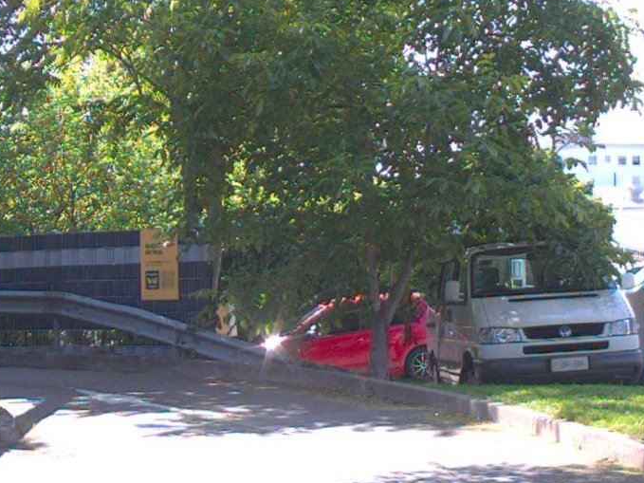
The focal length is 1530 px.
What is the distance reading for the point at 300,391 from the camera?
15817mm

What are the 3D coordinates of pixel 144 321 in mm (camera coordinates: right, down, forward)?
(-2187, 936, 18818)

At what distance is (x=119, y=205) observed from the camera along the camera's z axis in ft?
86.7

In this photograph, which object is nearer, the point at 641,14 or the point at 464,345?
the point at 464,345

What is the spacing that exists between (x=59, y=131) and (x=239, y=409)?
11.8 m

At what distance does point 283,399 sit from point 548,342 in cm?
301

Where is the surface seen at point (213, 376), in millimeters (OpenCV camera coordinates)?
(-1227, 1453, 17383)

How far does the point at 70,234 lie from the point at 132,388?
834 cm

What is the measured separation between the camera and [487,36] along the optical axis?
18.3 m

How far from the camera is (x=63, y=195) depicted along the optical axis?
81.7 ft

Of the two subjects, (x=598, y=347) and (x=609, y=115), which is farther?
(x=609, y=115)

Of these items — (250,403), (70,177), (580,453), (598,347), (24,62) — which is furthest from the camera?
(70,177)

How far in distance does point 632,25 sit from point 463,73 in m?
2.51

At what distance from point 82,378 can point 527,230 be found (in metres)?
5.40

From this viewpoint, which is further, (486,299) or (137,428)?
(486,299)

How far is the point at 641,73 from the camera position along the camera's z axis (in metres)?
19.1

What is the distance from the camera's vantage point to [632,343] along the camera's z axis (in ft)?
53.6

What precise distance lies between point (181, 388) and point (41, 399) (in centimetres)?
152

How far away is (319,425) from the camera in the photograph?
515 inches

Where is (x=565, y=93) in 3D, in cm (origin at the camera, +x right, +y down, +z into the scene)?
(277, -161, 1752)

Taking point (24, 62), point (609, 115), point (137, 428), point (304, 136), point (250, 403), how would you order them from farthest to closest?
point (24, 62) → point (609, 115) → point (304, 136) → point (250, 403) → point (137, 428)

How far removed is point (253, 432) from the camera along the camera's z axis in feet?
41.9

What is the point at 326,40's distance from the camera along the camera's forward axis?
16626 millimetres
